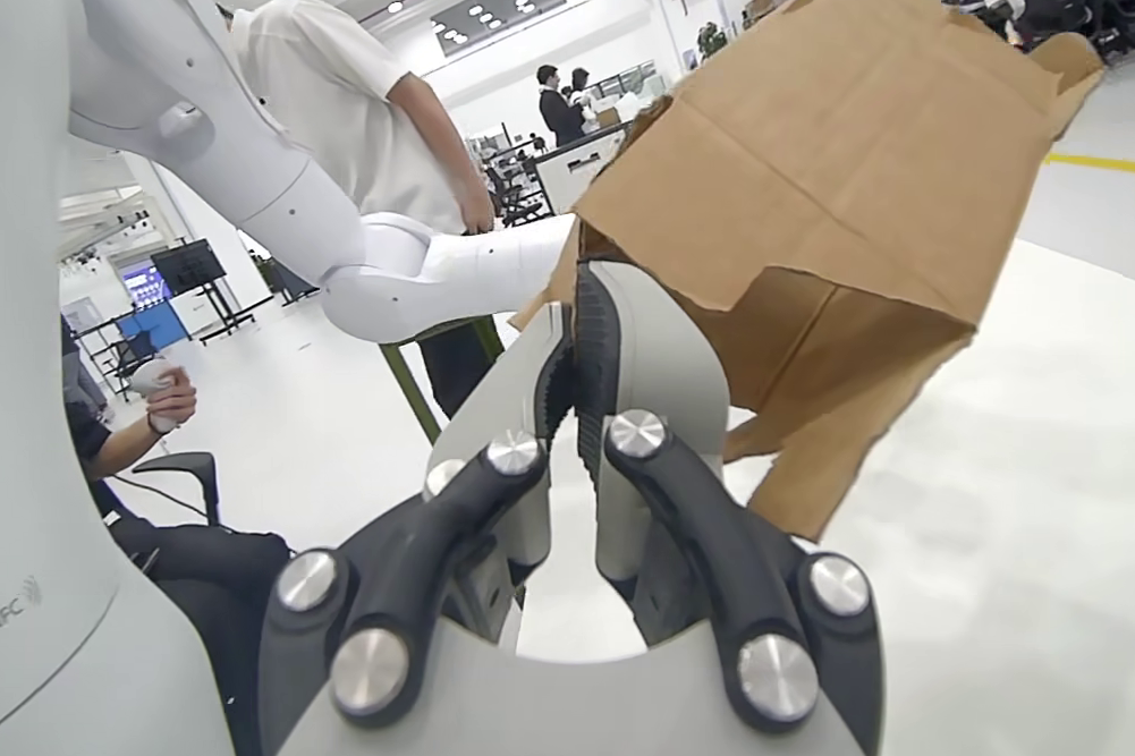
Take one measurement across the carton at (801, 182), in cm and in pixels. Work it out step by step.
True size ≈ 9.0 cm
Edge pixels: (678, 87), (979, 321)
Size in pixels = √((979 - 678)² + (321 - 87)²) = 381 px
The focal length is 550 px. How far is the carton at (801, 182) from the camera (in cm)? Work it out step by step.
Distance = focal length · true size / size in pixels = 550 · 9.0 / 381 = 13.0 cm
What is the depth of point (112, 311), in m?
4.393
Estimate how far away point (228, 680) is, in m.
0.747
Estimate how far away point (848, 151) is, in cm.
12.7
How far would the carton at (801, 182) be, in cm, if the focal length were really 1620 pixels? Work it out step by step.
Distance = focal length · true size / size in pixels = 1620 · 9.0 / 381 = 38.3 cm
